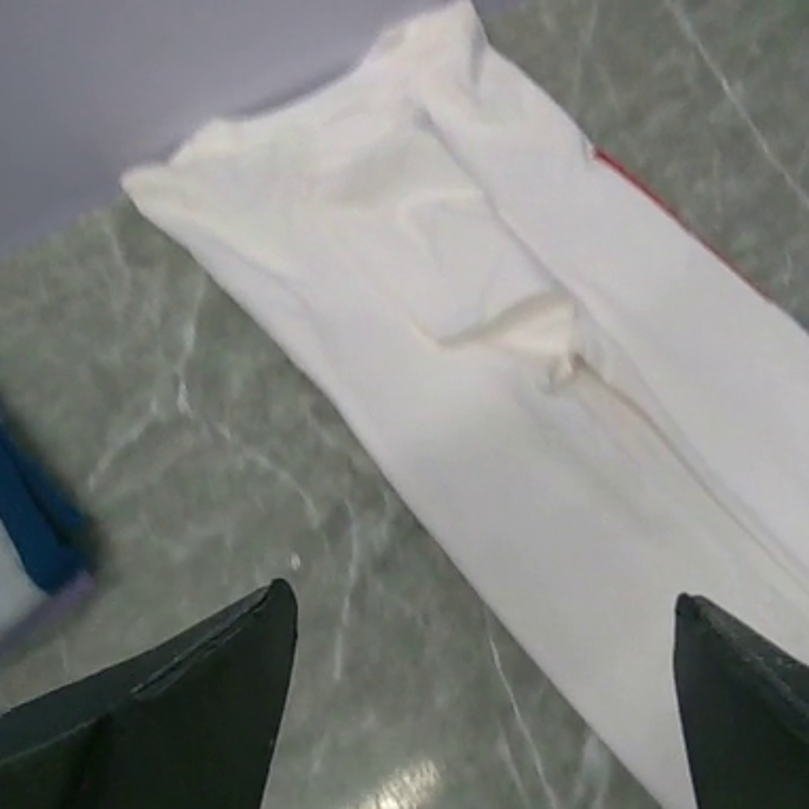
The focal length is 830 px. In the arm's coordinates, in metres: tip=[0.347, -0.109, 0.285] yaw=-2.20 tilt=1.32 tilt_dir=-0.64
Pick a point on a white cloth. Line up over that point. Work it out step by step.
White cloth: pixel (609, 427)
Spot straight below the gripper: (498, 788)
Offset right in the image ~ 0.059 m
Offset up in the image ~ 0.191 m
Image right, in the arm's axes = (cos(yaw), sin(yaw)) = (cos(-2.20), sin(-2.20)) = (-0.589, -0.808)
Image up, in the arm's axes = (-sin(yaw), cos(yaw)) = (0.808, -0.589)
Move = offset right * image right + offset up * image up = 0.059 * (-0.589, -0.808) + 0.191 * (0.808, -0.589) = (0.120, -0.160) m
Goal = tip + move = (0.347, -0.109) + (0.120, -0.160) = (0.467, -0.269) m
Distance to move = sqrt(0.120**2 + (-0.160)**2) = 0.200 m
Lined up before moving (within 0.02 m)? 0.200 >= 0.02, so no
